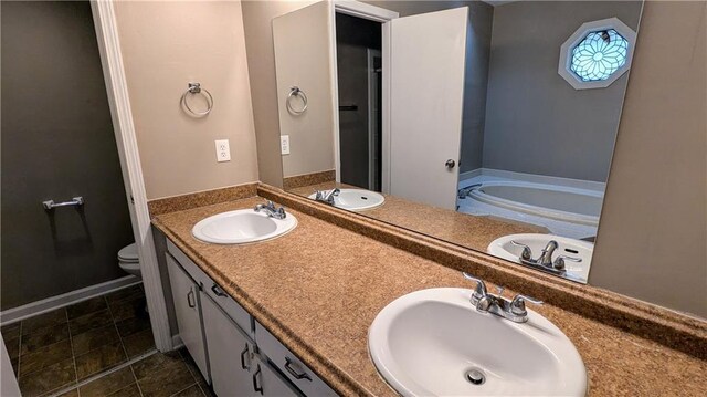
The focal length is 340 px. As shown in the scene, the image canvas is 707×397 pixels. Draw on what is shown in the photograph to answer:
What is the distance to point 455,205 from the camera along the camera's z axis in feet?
3.92

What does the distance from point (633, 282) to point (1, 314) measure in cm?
336

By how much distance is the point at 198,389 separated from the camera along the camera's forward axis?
1.71 m

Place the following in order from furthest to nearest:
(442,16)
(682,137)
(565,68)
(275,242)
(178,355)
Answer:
1. (178,355)
2. (275,242)
3. (442,16)
4. (565,68)
5. (682,137)

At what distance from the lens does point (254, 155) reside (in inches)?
82.0

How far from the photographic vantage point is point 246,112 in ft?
6.57

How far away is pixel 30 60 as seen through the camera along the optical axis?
2.10 meters

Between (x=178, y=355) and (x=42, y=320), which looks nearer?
(x=178, y=355)

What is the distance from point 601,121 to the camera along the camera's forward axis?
2.66 feet

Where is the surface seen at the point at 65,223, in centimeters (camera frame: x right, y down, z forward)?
(-200, 18, 236)

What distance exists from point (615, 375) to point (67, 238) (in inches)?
120

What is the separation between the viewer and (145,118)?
1.66m

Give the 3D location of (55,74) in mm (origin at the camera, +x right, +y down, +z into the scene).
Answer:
(-1922, -799, 2189)

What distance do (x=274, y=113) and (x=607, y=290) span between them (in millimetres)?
1656

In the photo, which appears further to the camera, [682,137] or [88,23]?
[88,23]

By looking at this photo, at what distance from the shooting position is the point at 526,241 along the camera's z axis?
3.40ft

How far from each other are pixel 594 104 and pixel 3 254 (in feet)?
10.5

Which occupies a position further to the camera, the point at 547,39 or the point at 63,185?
the point at 63,185

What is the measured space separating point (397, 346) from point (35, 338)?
2510mm

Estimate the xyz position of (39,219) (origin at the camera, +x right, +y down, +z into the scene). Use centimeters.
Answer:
(-210, 14, 226)

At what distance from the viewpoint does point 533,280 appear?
0.93 m

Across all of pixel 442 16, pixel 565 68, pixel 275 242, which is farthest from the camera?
pixel 275 242

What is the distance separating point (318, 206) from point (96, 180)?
1828mm
